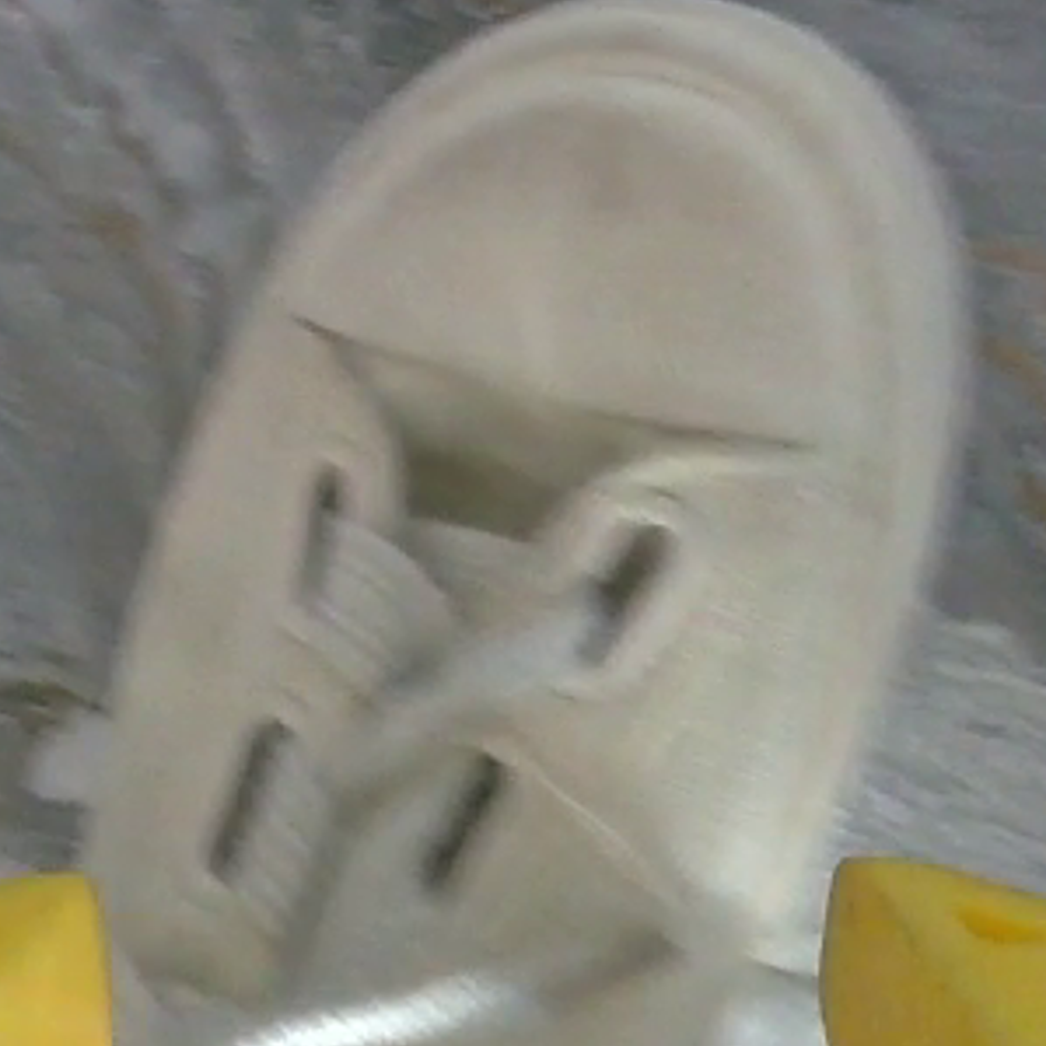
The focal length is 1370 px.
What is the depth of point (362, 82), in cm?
21.7
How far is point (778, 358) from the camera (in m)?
0.146
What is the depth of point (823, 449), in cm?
14.8
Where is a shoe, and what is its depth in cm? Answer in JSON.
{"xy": [536, 564], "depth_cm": 14.9}
